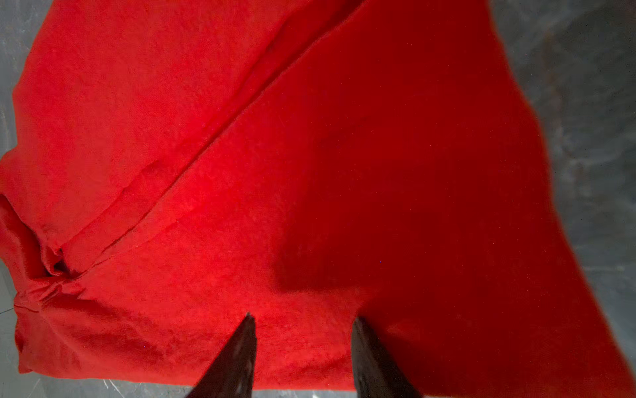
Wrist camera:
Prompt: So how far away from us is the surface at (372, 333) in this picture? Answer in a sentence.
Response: The surface at (372, 333) lies at roughly 8.0 cm from the camera.

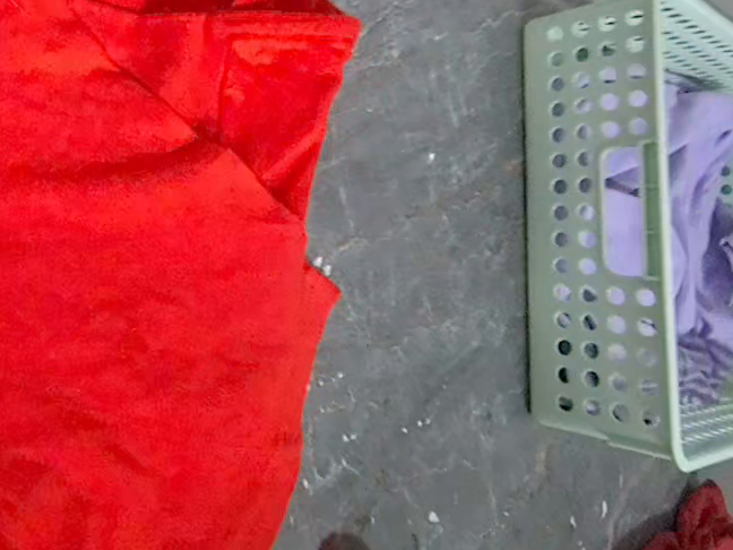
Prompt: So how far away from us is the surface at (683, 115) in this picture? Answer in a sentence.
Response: The surface at (683, 115) lies at roughly 62.0 cm from the camera.

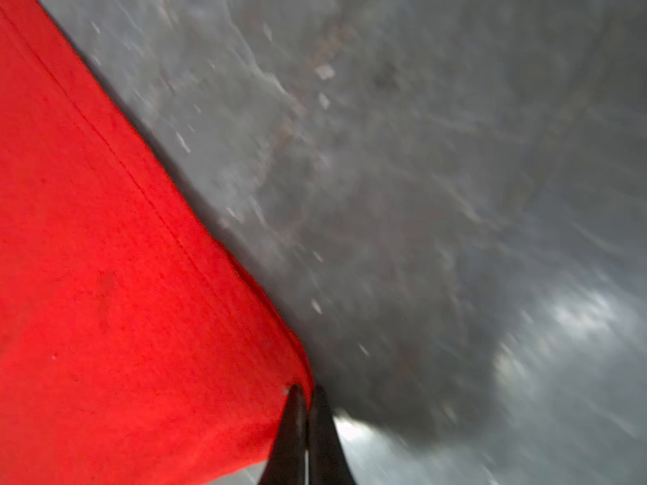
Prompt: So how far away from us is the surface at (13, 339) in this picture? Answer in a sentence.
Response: The surface at (13, 339) lies at roughly 13.4 cm from the camera.

